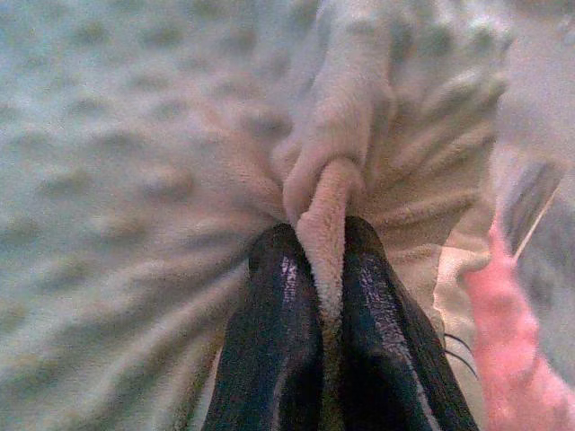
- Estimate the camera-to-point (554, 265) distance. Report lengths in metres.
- 0.490 meters
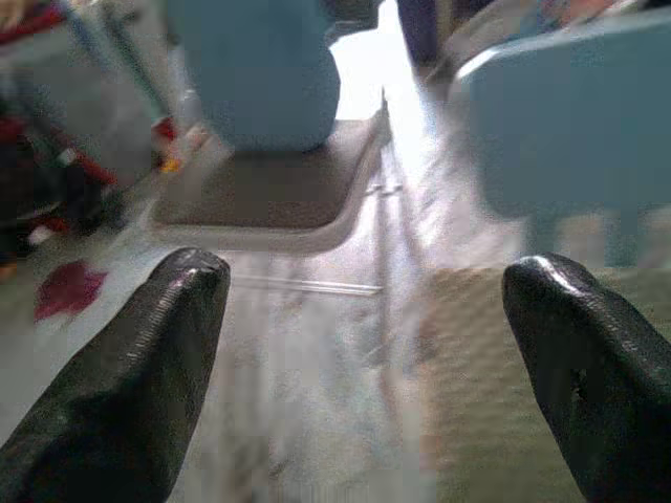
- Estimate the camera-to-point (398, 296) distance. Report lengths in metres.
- 1.007 meters
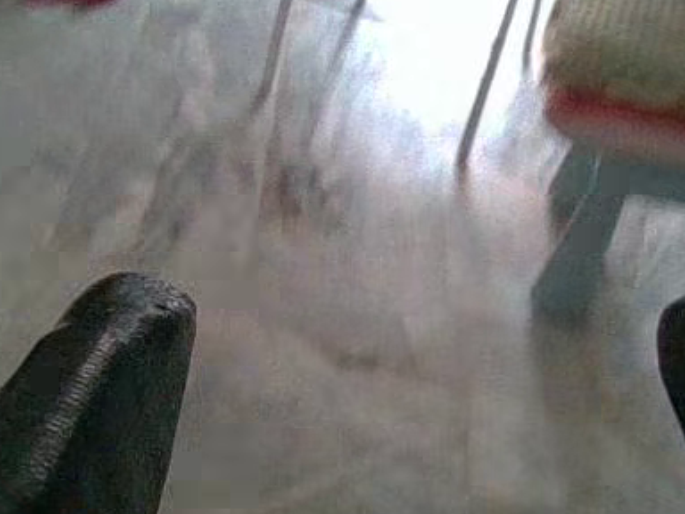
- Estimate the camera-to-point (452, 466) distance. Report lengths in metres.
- 0.882 meters
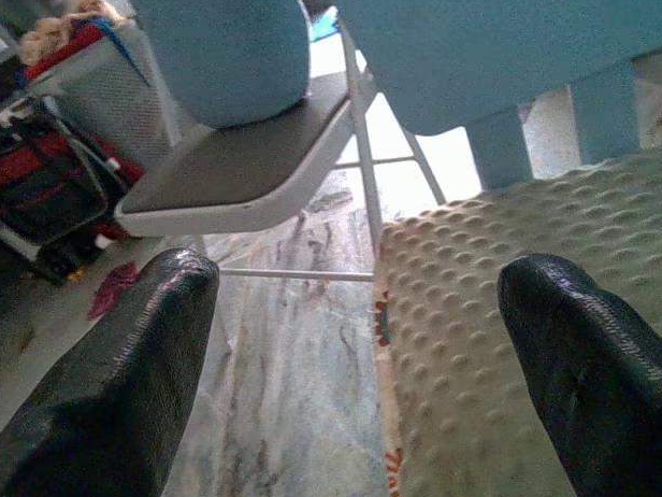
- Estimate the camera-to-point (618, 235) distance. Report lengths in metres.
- 0.283 meters
